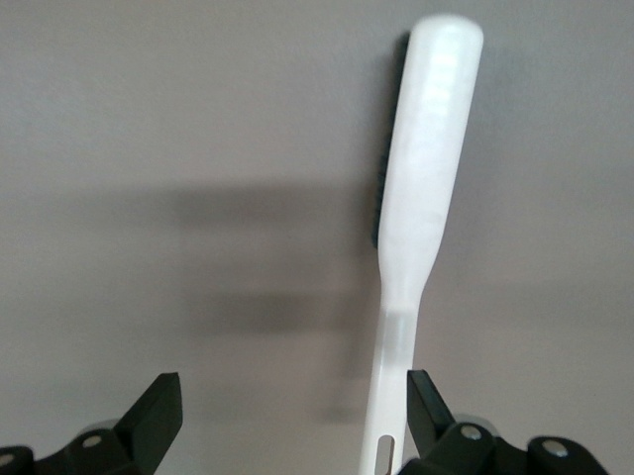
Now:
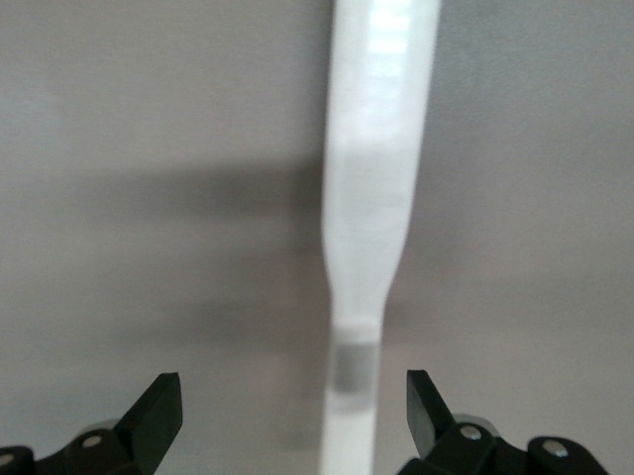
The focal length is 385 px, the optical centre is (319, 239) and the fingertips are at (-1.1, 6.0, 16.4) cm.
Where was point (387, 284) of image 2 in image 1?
[424, 281]
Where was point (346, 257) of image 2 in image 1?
[395, 257]
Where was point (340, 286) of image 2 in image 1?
[389, 279]
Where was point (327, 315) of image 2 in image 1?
[377, 302]
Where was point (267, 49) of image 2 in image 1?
[338, 98]
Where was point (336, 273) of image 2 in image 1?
[385, 270]
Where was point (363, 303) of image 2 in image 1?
[406, 293]
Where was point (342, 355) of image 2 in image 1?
[388, 335]
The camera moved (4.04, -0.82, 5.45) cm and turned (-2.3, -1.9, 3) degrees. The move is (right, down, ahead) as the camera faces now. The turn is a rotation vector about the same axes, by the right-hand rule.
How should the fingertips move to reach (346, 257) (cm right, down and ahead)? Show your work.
Match in image 1: (395, 257)
Lens distortion: small
Without the rotation = (395, 257) rotated by (2.3, 1.9, -3) degrees = (409, 237)
Shift in x = 409 − 346 = 63 px
Pixels from centre = 409 − 319 = 90 px
Depth = (focal length × move right − pixels from centre × move ahead) ÷ shift = (385 × 4.04 − 90 × 5.45) ÷ 63 = (1555.4 − 490.5) ÷ 63 = 1064.9 ÷ 63 = 16.9 cm
Right of the camera = (x − centre x) × depth ÷ focal length = (346 − 319) × 16.9 ÷ 385 = 1.2 cm
Down from the camera = (y − centre y) × depth ÷ focal length = (257 − 239) × 16.9 ÷ 385 = 0.8 cm
Offset = (right, down, depth) − fingertips = (1.2, 0.8, 16.9) − (-1.1, 6.0, 16.4) = (2.3, -5.2, 0.5) cm
Between the fingers? no
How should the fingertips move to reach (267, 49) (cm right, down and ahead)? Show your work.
Match in image 1: (338, 98)
Lens distortion: small
Without the rotation = (338, 98) rotated by (2.3, 1.9, -3) degrees = (343, 79)
Shift in x = 343 − 267 = 76 px
Pixels from centre = 343 − 319 = 24 px
Depth = (focal length × move right − pixels from centre × move ahead) ÷ shift = (385 × 4.04 − 24 × 5.45) ÷ 76 = (1555.4 − 130.8) ÷ 76 = 1424.6 ÷ 76 = 18.7 cm
Right of the camera = (x − centre x) × depth ÷ focal length = (267 − 319) × 18.7 ÷ 385 = -2.5 cm
Down from the camera = (y − centre y) × depth ÷ focal length = (49 − 239) × 18.7 ÷ 385 = -9.2 cm
Offset = (right, down, depth) − fingertips = (-2.5, -9.2, 18.7) − (-1.1, 6.0, 16.4) = (-1.4, -15.2, 2.3) cm
Between the fingers? no
